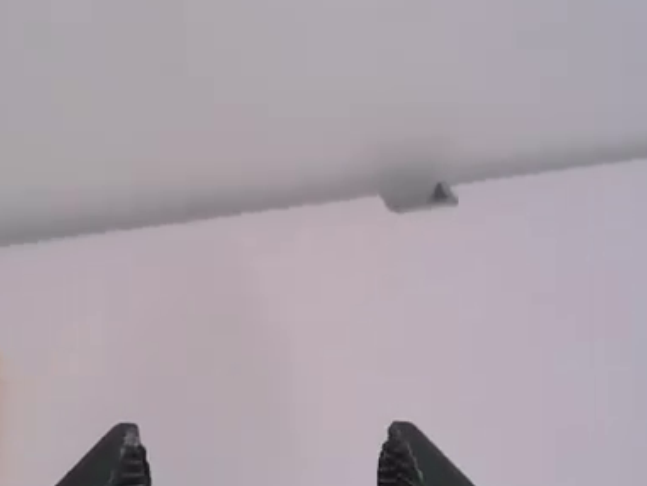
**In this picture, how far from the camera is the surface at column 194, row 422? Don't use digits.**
Sixteen inches.

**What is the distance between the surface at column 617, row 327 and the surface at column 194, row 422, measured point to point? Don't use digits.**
Twelve inches.

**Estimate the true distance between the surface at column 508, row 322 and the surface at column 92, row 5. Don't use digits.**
Fifteen inches.

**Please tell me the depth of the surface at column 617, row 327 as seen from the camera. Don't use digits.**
Nineteen inches.

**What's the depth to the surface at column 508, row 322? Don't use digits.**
Nineteen inches.

